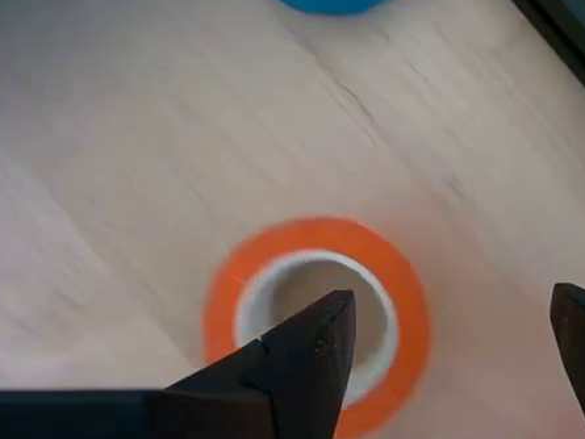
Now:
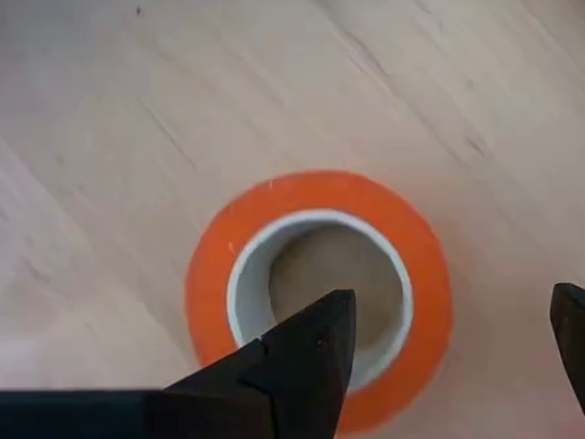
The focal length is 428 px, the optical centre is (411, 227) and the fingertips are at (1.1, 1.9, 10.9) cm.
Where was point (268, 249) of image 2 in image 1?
[272, 284]
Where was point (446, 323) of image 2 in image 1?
[427, 346]
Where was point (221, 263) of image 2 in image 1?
[231, 296]
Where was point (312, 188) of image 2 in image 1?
[310, 231]
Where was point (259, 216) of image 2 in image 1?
[265, 255]
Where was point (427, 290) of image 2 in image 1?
[409, 320]
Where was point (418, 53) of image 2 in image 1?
[404, 106]
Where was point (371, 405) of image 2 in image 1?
[359, 417]
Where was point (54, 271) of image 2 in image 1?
[82, 298]
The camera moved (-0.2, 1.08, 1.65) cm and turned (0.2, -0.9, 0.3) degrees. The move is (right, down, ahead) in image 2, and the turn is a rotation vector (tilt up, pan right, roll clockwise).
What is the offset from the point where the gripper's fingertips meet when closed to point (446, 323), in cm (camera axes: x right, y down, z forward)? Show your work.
In image 1: (427, 346)
Lens distortion: small
Without the rotation = (427, 346) rotated by (-0.2, 0.9, -0.3) degrees = (434, 348)
Shift in y = 348 - 323 = 25 px
Pixels from centre = 348 - 227 = 121 px
Depth = (focal length * move down - pixels from centre * move ahead) / shift = (428 * 1.08 - 121 * 1.65) / 25 = (462.24 - 199.65) / 25 = 262.59 / 25 = 10.5 cm
Right of the camera = (x - centre x) * depth / focal length = (446 - 411) * 10.5 / 428 = 0.9 cm
Down from the camera = (y - centre y) * depth / focal length = (323 - 227) * 10.5 / 428 = 2.4 cm
From the fingertips = (right, down, depth) - fingertips = (0.9, 2.4, 10.5) - (1.1, 1.9, 10.9) = (-0.2, 0.5, -0.4) cm
Would closing now pinch that exact spot? yes
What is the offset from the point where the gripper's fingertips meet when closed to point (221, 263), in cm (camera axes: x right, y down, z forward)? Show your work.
In image 1: (231, 296)
Lens distortion: small
Without the rotation = (231, 296) rotated by (-0.2, 0.9, -0.3) degrees = (239, 298)
Shift in y = 298 - 263 = 35 px
Pixels from centre = 298 - 227 = 71 px
Depth = (focal length * move down - pixels from centre * move ahead) / shift = (428 * 1.08 - 71 * 1.65) / 35 = (462.24 - 117.15) / 35 = 345.09 / 35 = 9.9 cm
Right of the camera = (x - centre x) * depth / focal length = (221 - 411) * 9.9 / 428 = -4.4 cm
Down from the camera = (y - centre y) * depth / focal length = (263 - 227) * 9.9 / 428 = 0.8 cm
From the fingertips = (right, down, depth) - fingertips = (-4.4, 0.8, 9.9) - (1.1, 1.9, 10.9) = (-5.5, -1.1, -1.0) cm
Would closing now pinch that exact spot? no
